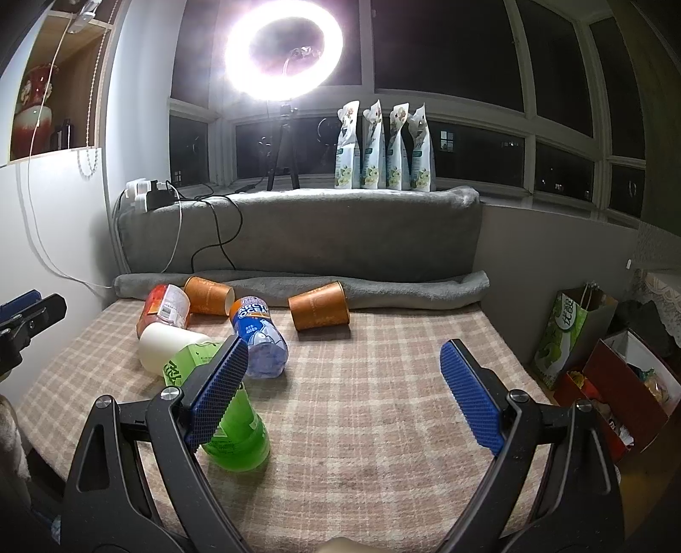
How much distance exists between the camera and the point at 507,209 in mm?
423

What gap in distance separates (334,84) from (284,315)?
41.85 inches

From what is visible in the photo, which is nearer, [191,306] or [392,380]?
[392,380]

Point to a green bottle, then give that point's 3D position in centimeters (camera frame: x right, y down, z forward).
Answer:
[243, 434], at (-7.7, 13.0, 16.6)

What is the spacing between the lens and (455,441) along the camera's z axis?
0.648 ft

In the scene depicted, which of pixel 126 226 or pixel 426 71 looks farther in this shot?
pixel 426 71

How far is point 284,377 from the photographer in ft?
0.98

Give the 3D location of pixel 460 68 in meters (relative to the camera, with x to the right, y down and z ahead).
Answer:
(0.578, -0.981, 0.899)

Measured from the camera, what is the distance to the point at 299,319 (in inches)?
14.56

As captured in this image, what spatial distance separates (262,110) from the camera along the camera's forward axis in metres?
1.01

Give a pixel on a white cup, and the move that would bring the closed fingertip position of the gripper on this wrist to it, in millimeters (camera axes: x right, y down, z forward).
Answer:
(170,345), offset (-200, 52, 120)

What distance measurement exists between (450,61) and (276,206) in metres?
1.19

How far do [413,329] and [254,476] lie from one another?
30.2 centimetres

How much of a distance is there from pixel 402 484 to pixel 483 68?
1.54 metres

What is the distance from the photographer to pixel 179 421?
0.06m

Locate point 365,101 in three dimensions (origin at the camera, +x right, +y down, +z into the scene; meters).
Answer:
(0.106, -0.741, 0.989)

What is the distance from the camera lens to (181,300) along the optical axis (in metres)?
0.36

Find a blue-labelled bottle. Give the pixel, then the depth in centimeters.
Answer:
(258,336), 27.7 centimeters

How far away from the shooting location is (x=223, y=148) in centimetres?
105.3

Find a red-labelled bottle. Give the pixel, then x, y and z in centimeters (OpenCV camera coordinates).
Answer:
(164, 309), at (-25.4, 5.7, 31.1)

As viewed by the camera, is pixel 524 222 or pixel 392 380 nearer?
pixel 392 380

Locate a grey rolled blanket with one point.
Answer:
(383, 289)
